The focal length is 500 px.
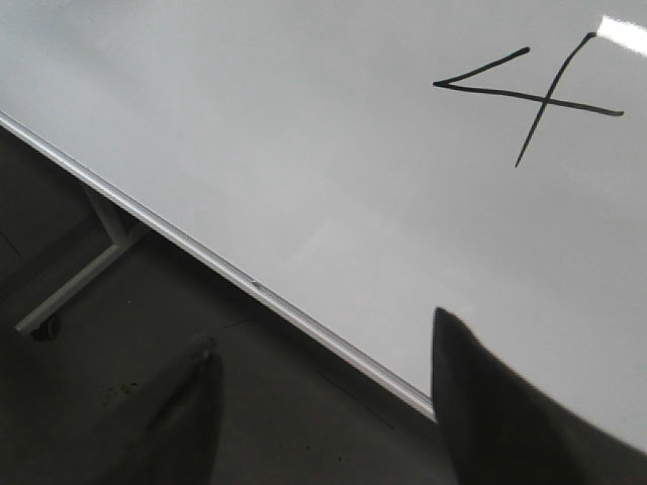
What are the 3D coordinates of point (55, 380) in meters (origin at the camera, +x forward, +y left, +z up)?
(1.126, 0.594, -0.335)

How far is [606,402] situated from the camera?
0.34 m

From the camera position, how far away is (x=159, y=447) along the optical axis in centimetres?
7.5

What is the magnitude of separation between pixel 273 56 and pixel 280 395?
860 mm

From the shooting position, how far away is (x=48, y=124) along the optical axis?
576 mm

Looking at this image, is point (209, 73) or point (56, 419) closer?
point (209, 73)

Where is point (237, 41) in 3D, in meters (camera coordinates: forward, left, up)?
(0.424, 0.070, 0.160)

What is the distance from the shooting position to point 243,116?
439 mm

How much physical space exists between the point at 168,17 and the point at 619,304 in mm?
427

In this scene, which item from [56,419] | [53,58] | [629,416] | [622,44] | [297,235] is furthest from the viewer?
[56,419]

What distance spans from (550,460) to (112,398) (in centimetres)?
119.4

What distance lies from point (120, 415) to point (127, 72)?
480mm

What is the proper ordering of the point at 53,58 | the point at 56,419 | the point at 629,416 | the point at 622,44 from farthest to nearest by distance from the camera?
the point at 56,419 → the point at 53,58 → the point at 629,416 → the point at 622,44

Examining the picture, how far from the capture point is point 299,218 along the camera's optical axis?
43.6cm

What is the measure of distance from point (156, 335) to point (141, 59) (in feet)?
2.78

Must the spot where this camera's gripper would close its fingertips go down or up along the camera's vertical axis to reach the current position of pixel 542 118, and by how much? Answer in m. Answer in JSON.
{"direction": "up", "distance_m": 0.104}

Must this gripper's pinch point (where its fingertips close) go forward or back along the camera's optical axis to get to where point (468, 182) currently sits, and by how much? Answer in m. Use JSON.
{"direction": "forward", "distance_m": 0.236}

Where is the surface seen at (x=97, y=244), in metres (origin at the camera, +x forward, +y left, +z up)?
(1.315, 0.585, -0.034)

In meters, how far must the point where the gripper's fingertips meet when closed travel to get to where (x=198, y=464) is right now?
0.04

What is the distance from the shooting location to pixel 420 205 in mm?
376

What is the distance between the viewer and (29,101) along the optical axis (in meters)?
0.58

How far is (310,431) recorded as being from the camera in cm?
105.8

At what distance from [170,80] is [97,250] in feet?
3.15

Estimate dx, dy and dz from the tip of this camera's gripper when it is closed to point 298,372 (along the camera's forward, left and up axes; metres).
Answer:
(1.016, 0.052, -0.289)

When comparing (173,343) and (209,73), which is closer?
(209,73)

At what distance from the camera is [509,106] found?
330 millimetres

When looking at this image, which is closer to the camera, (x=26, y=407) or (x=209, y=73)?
(x=209, y=73)
